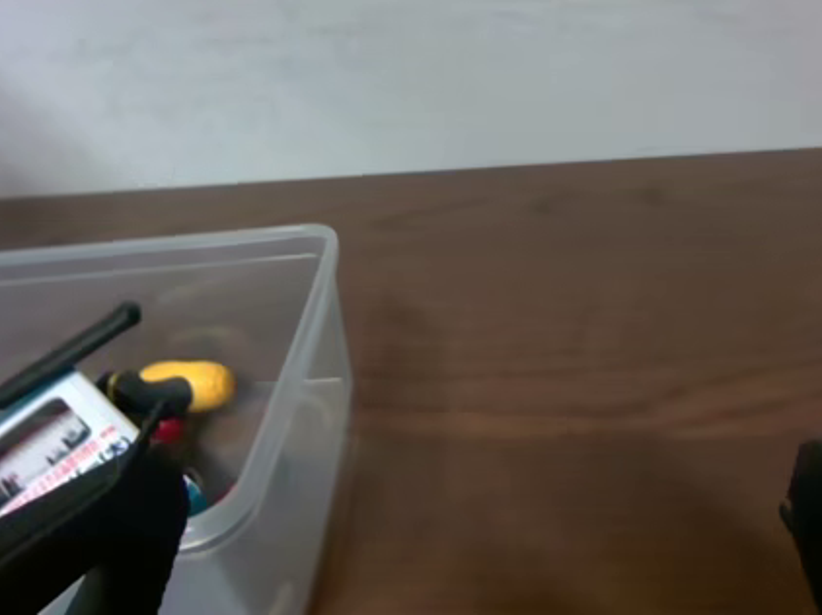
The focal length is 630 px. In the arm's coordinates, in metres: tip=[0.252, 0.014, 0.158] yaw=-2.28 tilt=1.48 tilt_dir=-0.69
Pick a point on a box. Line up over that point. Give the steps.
Box: at (234, 290)
Going straight down, the gripper lands: below the picture
Offset right in the picture ≈ -0.149 m
Offset up in the picture ≈ 0.224 m
Picture right, in the arm's axes = (cos(yaw), sin(yaw)) = (cos(-2.28), sin(-2.28)) = (-0.651, -0.759)
Picture up, in the arm's axes = (-sin(yaw), cos(yaw)) = (0.759, -0.651)
Move = offset right · picture right + offset up · picture up = -0.149 · (-0.651, -0.759) + 0.224 · (0.759, -0.651) = (0.267, -0.033) m
Target = tip + move = (0.252, 0.014) + (0.267, -0.033) = (0.519, -0.019) m
Length of the move = √(0.267² + (-0.033)²) = 0.269 m
Lined up before moving (within 0.02 m)? 0.269 ≥ 0.02, so no
